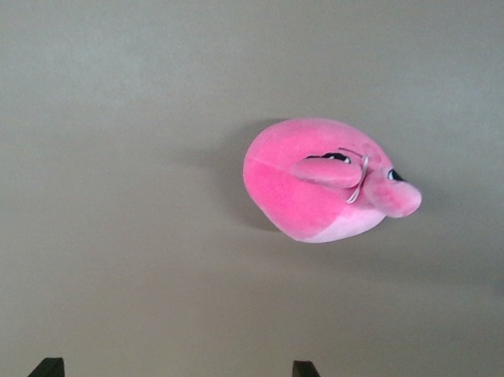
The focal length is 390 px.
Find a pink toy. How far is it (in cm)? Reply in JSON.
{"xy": [318, 177], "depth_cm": 36.4}
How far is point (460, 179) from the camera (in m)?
0.521
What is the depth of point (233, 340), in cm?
63.2
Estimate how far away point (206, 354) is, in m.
0.646
